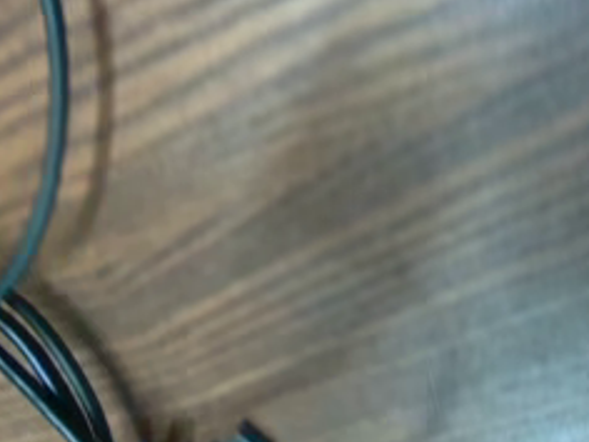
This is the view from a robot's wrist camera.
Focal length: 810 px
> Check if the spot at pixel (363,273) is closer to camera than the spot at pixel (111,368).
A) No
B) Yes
B)
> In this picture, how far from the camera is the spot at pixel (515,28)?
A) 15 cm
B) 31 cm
A)
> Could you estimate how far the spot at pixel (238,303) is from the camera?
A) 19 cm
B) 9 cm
A)
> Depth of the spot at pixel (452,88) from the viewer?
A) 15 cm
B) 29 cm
A)
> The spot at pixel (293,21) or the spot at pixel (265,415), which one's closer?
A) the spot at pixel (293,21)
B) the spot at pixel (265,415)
A)
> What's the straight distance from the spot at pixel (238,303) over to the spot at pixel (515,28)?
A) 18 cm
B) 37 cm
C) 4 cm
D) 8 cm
D)
